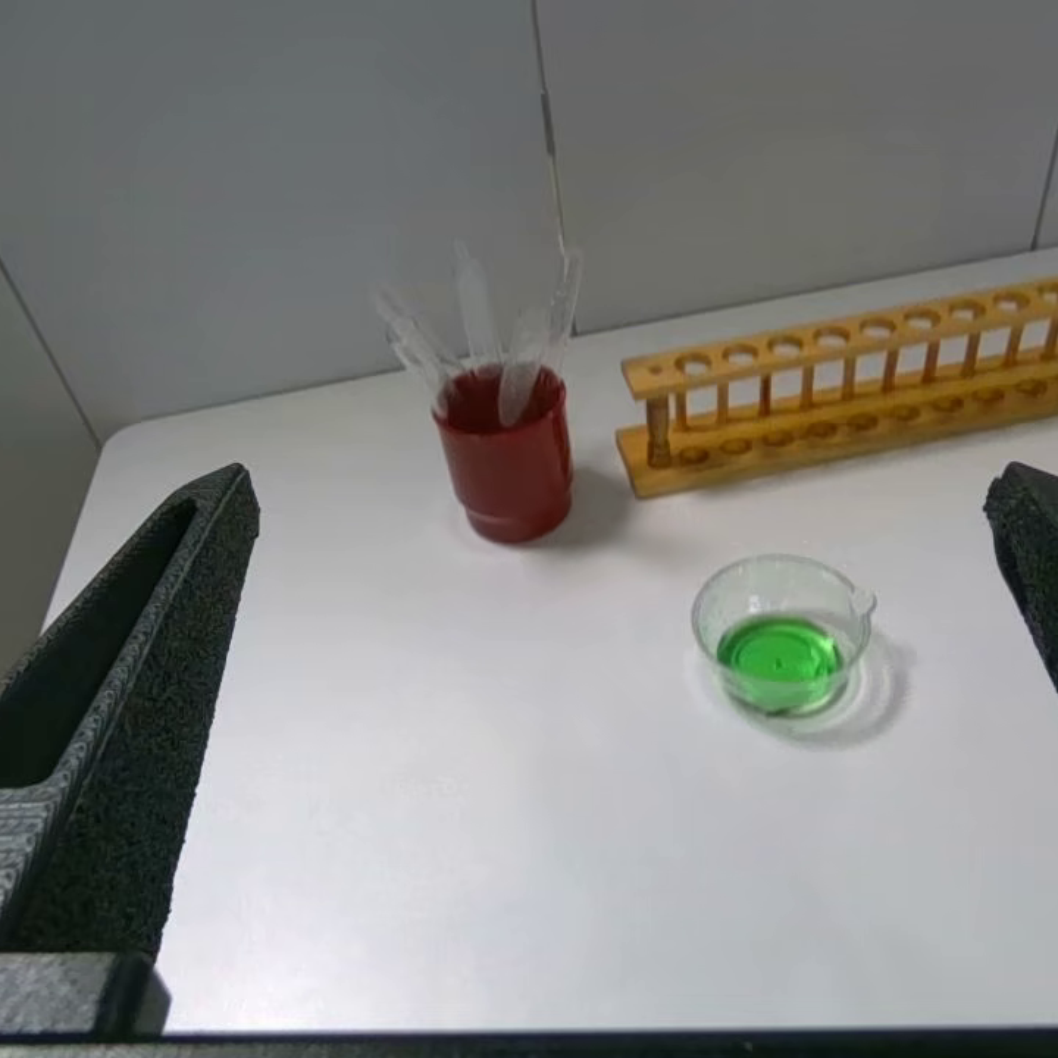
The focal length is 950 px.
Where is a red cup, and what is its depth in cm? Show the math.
Position in the image: (509, 460)
Endpoints: (446, 461), (569, 449)
Apparent span = √((569 - 446)² + (461 - 449)²) = 124 px
Actual span ≈ 7.6 cm
Distance from the camera = focal length · actual span / apparent span = 950 · 7.6 / 124 = 58.2 cm
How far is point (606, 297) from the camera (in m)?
0.768
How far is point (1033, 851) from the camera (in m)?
0.408
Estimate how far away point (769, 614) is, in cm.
51.8
